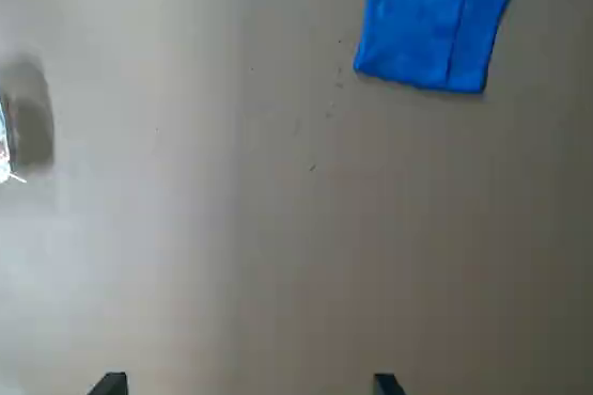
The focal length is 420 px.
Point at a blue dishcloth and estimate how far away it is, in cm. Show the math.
Position in the image: (430, 28)
Edge pixels: (365, 13), (494, 39)
Size in pixels = sqrt((494 - 365)^2 + (39 - 13)^2) = 132 px
Physical size ≈ 17.1 cm
Distance from the camera = focal length * physical size / size in pixels = 420 * 17.1 / 132 = 54.4 cm
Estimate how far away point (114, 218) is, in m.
0.602
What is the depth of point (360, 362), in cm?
63.9
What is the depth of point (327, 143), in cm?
57.1
